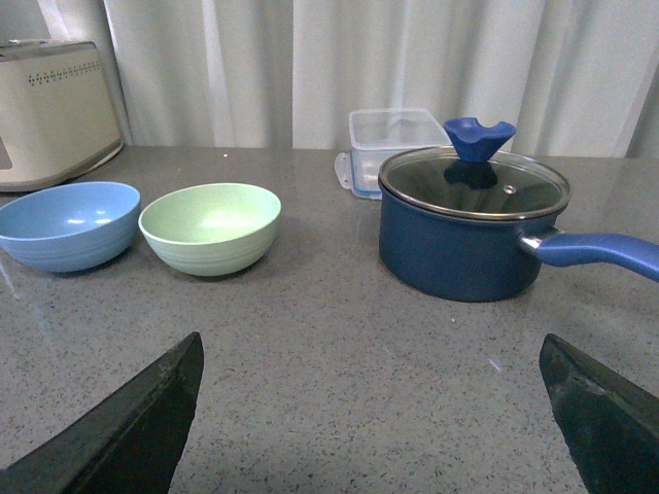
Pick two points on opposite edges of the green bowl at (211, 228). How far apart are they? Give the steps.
Real size ≈ 12.4 cm
Opposite edges: (140, 229), (277, 229)
Size in the image = 277 - 140 = 137 px
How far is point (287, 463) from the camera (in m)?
0.229
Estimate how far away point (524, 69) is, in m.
0.642
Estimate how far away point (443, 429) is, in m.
0.247
